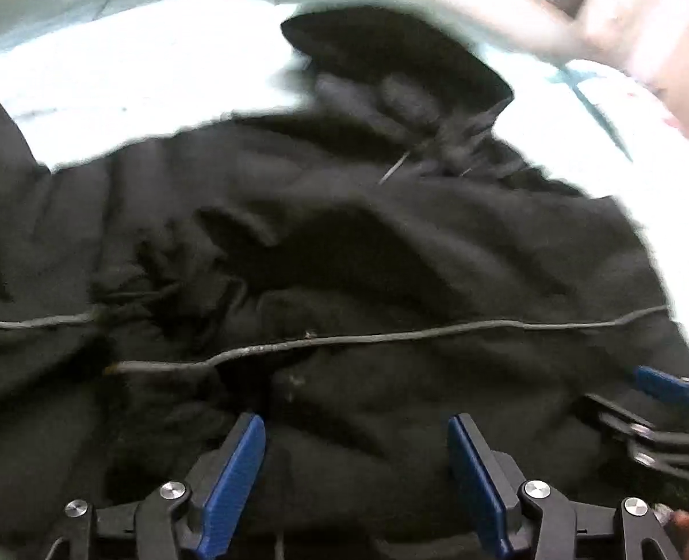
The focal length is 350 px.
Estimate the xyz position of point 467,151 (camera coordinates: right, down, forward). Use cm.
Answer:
(10.8, -11.8, 29.1)

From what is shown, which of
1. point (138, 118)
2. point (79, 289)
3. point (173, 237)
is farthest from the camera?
point (138, 118)

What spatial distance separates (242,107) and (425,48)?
0.224 m

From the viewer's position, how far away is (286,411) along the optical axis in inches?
5.28

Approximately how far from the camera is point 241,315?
143mm

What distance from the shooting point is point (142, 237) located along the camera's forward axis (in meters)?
0.149

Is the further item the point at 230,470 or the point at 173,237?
the point at 173,237

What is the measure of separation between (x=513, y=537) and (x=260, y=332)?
0.383ft

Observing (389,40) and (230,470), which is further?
(389,40)

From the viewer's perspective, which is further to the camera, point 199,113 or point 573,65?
point 573,65

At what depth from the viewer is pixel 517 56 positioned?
2.256 ft

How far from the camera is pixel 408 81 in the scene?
12.99 inches

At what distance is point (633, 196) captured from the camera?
468mm

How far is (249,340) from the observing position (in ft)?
0.454

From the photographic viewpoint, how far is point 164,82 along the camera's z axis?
26.3 centimetres

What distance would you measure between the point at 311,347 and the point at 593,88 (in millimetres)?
1002

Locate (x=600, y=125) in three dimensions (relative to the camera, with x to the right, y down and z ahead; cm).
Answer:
(63.3, -41.8, 66.4)

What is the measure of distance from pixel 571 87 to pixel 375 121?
85.2 centimetres

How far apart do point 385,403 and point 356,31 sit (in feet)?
1.180

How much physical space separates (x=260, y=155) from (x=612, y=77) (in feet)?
3.237

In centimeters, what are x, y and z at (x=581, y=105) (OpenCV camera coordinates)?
(59.8, -47.6, 68.8)

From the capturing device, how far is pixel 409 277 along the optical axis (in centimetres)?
17.2

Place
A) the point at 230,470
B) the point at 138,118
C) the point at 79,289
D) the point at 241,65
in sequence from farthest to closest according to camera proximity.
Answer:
the point at 241,65, the point at 138,118, the point at 79,289, the point at 230,470
